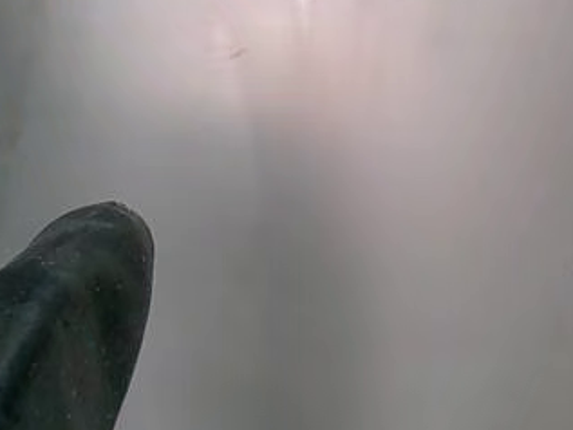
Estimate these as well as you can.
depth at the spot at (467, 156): 0.314 m.
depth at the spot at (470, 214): 0.330 m.
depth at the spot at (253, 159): 0.318 m.
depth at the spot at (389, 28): 0.283 m.
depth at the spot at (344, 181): 0.323 m.
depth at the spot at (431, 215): 0.331 m.
